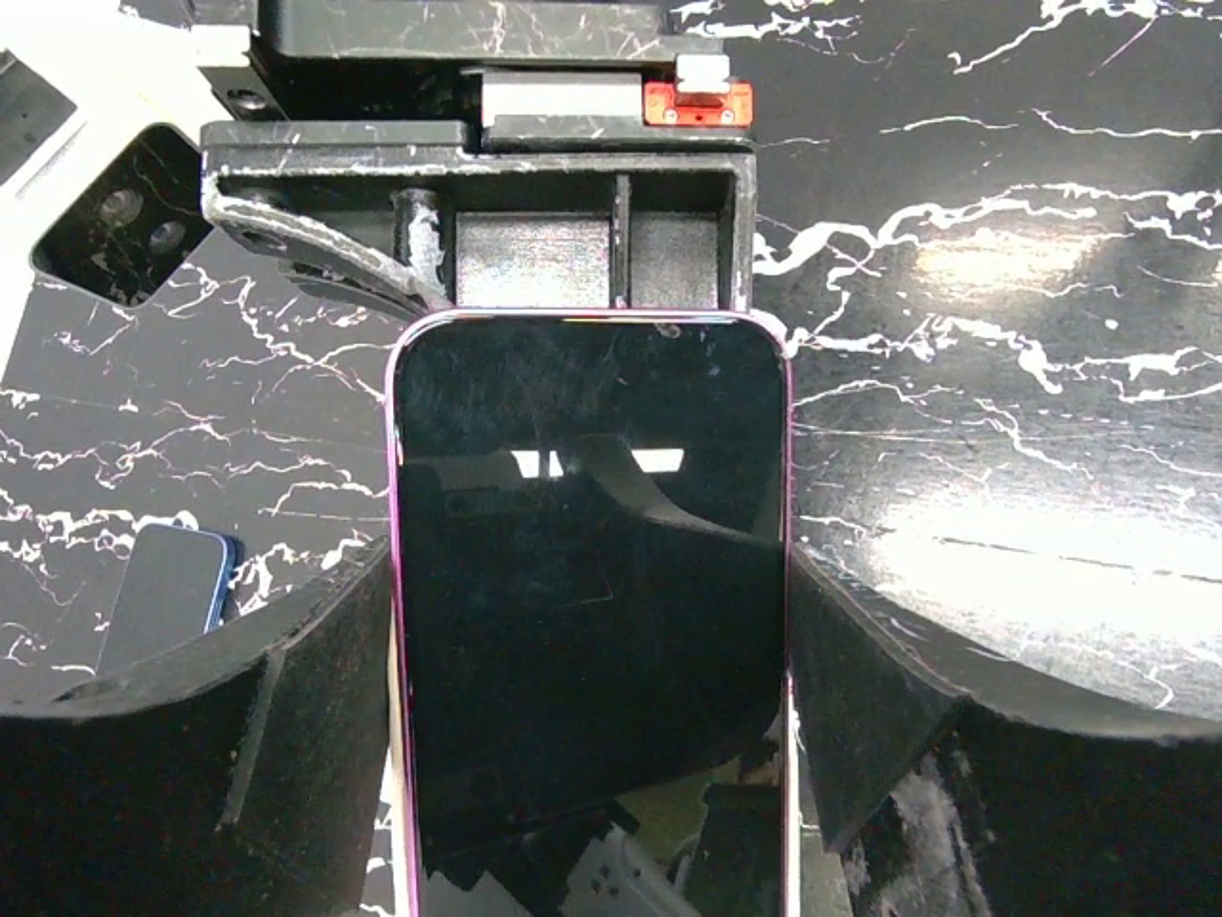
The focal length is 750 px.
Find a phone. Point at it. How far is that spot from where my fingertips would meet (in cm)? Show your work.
Where the fingertips would meet: at (604, 562), depth ~ 14.9 cm
Phone: at (592, 459), depth ~ 13.0 cm
Forward = object depth - fingertip depth = 13.0 - 14.9 = -1.9 cm
Right of the fingertips ~ -0.2 cm
Down from the fingertips ~ -2.0 cm
Total distance = sqrt(forward**2 + right**2 + down**2) = sqrt((-1.9)**2 + (-0.2)**2 + (-2.0)**2) = 2.8 cm
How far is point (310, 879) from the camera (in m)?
0.092
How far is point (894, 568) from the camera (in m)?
0.292
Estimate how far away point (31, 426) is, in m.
0.485
